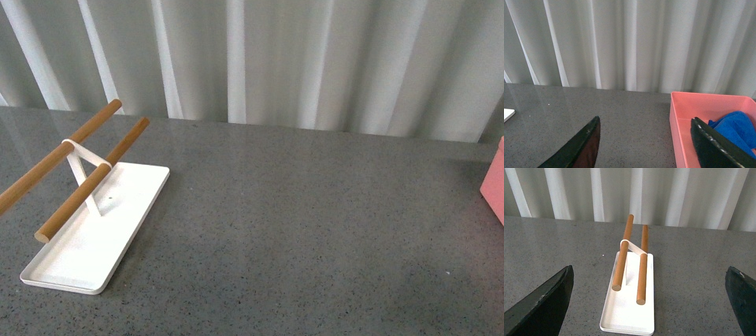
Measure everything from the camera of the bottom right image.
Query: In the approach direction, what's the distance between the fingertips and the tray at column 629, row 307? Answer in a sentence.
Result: Along the gripper's pointing direction, the tray at column 629, row 307 lies ahead of the fingertips by 188 millimeters.
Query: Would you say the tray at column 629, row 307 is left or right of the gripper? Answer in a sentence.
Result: To grasp the tray at column 629, row 307, the jaws have to slide left.
